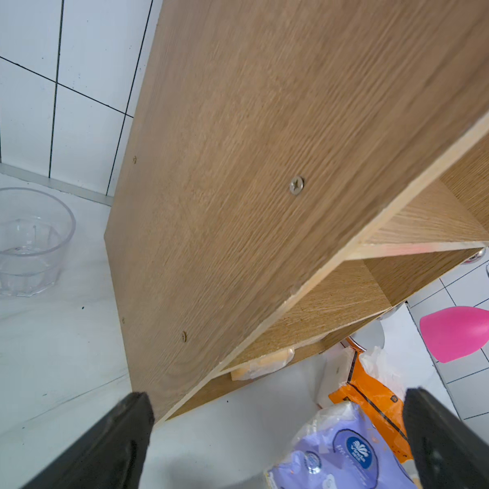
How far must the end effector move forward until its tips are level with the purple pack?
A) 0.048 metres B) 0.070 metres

B

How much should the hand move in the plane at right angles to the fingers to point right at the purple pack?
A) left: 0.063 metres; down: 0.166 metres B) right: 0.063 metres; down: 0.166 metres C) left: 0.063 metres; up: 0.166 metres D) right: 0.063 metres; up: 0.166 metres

B

